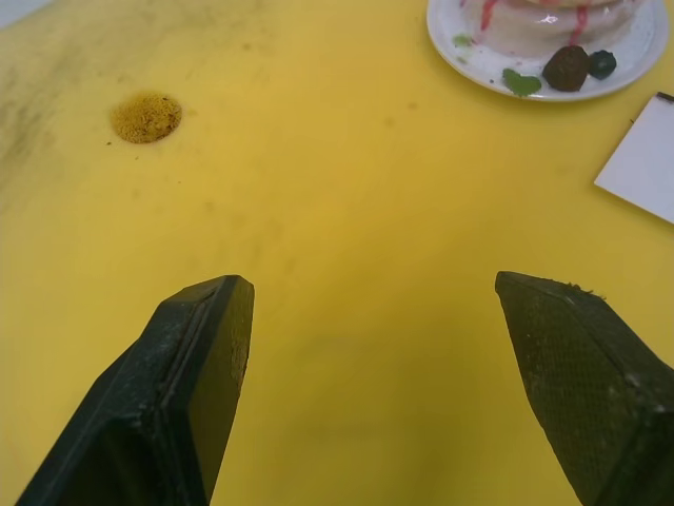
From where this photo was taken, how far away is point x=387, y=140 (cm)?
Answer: 19.8 cm.
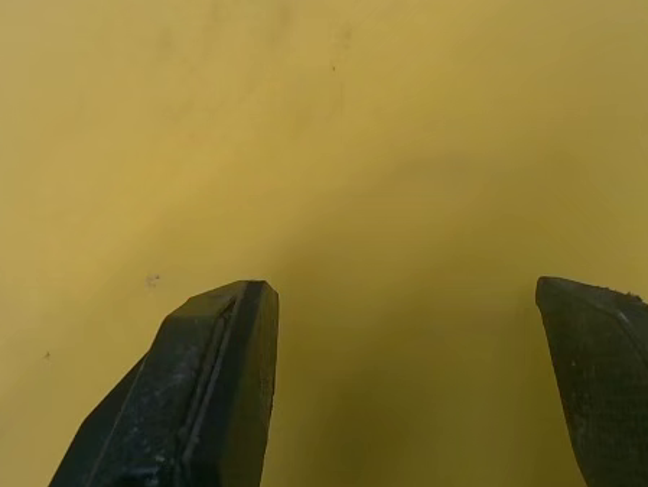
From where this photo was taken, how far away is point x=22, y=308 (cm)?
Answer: 12.8 cm.
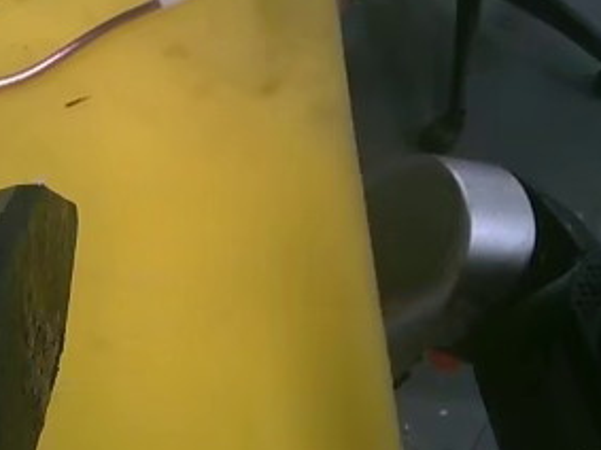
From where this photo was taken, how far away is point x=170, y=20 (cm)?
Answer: 23.5 cm.
